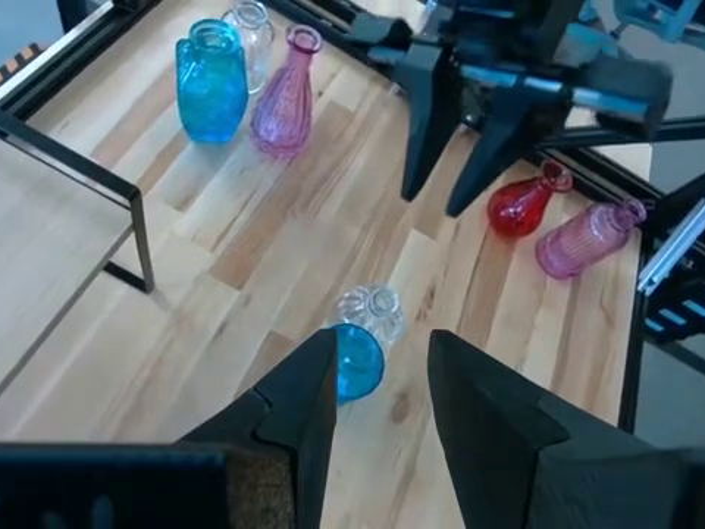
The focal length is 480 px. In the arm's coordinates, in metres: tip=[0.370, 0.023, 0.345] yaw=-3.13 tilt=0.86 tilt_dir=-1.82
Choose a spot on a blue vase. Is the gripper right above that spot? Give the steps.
Blue vase: at (210, 88)
Where the gripper would land: (243, 469)
Gap right in the image: about -0.073 m
Gap up in the image: about 0.327 m
Image right, in the arm's axes = (cos(yaw), sin(yaw)) = (cos(-3.13), sin(-3.13)) = (-1.000, -0.012)
Image up, in the arm's axes = (-sin(yaw), cos(yaw)) = (0.012, -1.000)
Move = gap right * image right + gap up * image up = -0.073 * (-1.000, -0.012) + 0.327 * (0.012, -1.000) = (0.077, -0.326) m
New position = tip + move = (0.370, 0.023) + (0.077, -0.326) = (0.447, -0.303) m
Length of the move = sqrt(0.077^2 + (-0.326)^2) = 0.335 m
Lined up (within 0.02 m)? 0.335 >= 0.02, so no
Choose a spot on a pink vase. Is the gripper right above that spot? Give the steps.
Pink vase: at (285, 109)
Where the gripper would land: (243, 469)
Gap right in the image: about 0.002 m
Gap up in the image: about 0.347 m
Image right, in the arm's axes = (cos(yaw), sin(yaw)) = (cos(-3.13), sin(-3.13)) = (-1.000, -0.012)
Image up, in the arm's axes = (-sin(yaw), cos(yaw)) = (0.012, -1.000)
Move = gap right * image right + gap up * image up = 0.002 * (-1.000, -0.012) + 0.347 * (0.012, -1.000) = (0.002, -0.347) m
New position = tip + move = (0.370, 0.023) + (0.002, -0.347) = (0.372, -0.324) m
Length of the move = sqrt(0.002^2 + (-0.347)^2) = 0.347 m
Lined up (within 0.02 m)? 0.347 >= 0.02, so no
